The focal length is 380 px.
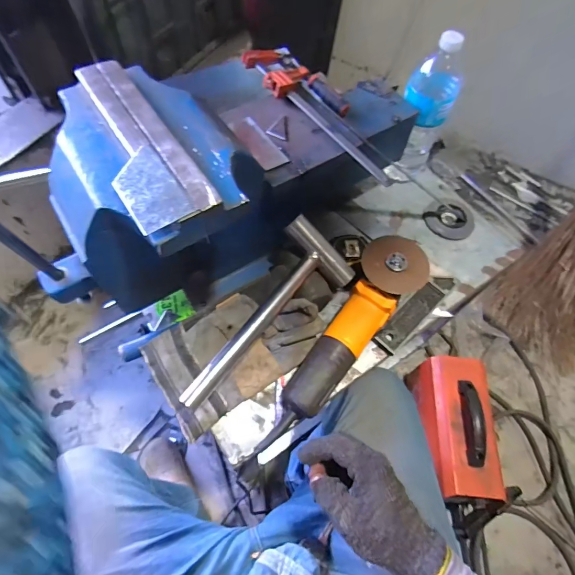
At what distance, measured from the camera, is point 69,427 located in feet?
3.201

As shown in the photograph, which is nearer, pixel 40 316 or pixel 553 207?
pixel 40 316

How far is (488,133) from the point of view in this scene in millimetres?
1611

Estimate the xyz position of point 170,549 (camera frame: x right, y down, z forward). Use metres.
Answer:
(-0.143, 0.322, 0.464)

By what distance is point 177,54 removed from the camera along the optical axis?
1359 mm

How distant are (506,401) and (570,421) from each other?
0.187 meters

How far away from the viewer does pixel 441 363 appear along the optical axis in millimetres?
929

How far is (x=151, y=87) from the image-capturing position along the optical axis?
0.435 meters

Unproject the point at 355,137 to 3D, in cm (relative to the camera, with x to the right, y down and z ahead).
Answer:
(9.4, -20.8, 52.2)

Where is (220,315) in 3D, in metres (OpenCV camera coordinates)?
(-0.095, 0.040, 0.538)

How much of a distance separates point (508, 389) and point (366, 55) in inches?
51.32

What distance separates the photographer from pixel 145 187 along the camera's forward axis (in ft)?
1.170

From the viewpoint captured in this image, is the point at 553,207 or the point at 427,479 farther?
the point at 553,207

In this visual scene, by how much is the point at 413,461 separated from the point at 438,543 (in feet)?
0.604

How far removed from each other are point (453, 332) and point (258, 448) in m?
0.888

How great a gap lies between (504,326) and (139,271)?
3.837 ft

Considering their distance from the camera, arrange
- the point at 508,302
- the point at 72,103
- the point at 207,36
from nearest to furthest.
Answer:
the point at 72,103, the point at 508,302, the point at 207,36

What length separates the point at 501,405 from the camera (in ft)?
3.566

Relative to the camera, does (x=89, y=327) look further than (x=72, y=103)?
Yes

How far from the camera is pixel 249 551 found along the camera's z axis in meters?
0.472

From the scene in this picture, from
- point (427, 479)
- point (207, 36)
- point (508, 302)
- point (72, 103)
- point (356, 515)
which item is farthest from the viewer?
point (207, 36)

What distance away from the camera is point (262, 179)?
46.9 centimetres

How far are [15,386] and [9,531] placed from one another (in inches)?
3.54
